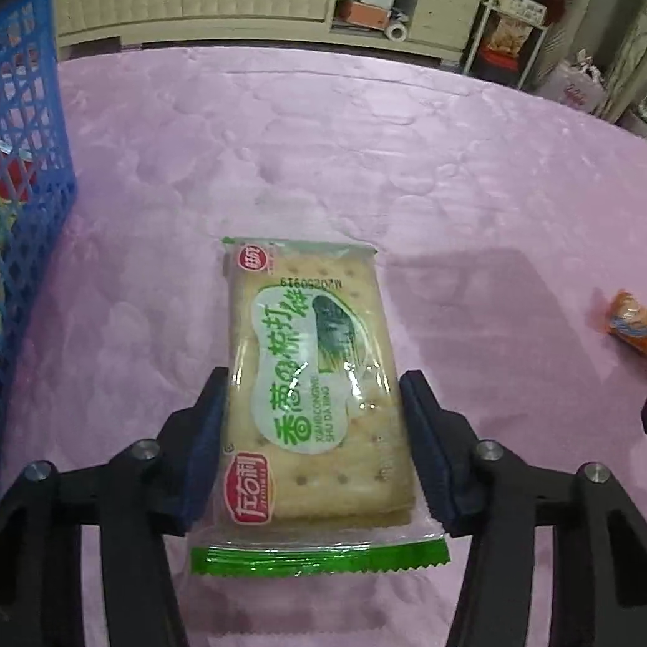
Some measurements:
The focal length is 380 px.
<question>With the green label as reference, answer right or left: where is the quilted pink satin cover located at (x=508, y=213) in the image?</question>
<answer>right</answer>
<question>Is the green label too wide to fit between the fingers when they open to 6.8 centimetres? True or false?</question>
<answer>false</answer>
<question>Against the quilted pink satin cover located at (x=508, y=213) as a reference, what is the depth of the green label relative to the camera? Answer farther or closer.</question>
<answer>closer</answer>
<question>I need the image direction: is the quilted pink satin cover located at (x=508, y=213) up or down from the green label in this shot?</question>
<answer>up</answer>
